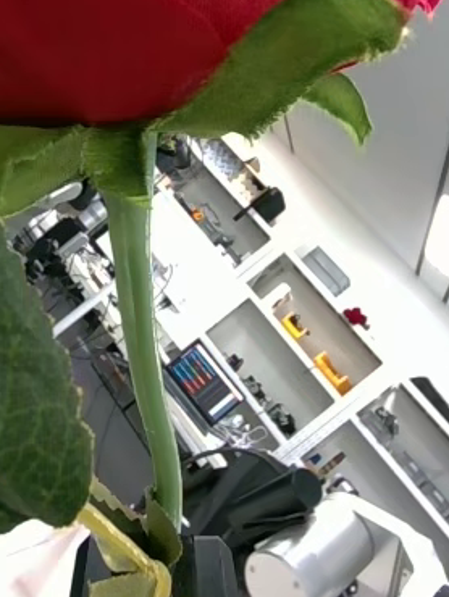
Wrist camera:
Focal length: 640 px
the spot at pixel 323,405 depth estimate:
18 ft
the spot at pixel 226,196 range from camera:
20 ft
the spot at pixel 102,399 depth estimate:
15 ft
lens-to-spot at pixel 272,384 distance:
18 ft
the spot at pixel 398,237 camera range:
19 ft
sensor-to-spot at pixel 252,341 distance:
19 ft
